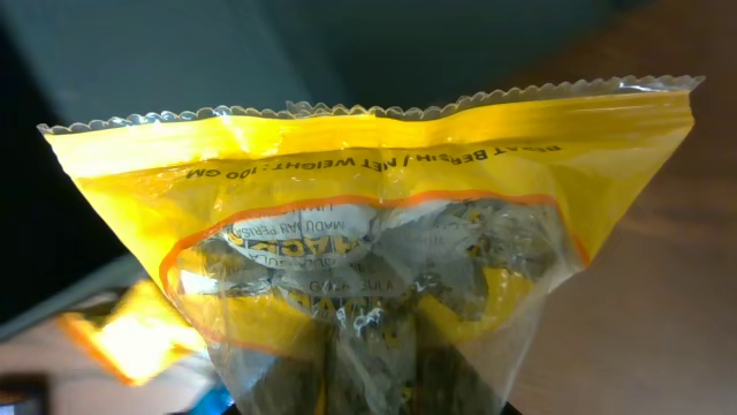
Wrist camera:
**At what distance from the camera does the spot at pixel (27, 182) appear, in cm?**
22 centimetres from the camera.

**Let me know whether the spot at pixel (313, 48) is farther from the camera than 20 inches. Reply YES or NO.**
NO

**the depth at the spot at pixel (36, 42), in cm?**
The depth is 21 centimetres.

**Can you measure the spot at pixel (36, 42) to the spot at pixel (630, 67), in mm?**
I get 332 millimetres.

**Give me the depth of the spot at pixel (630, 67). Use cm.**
20 centimetres from the camera.

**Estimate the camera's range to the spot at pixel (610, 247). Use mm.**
212 millimetres or so.

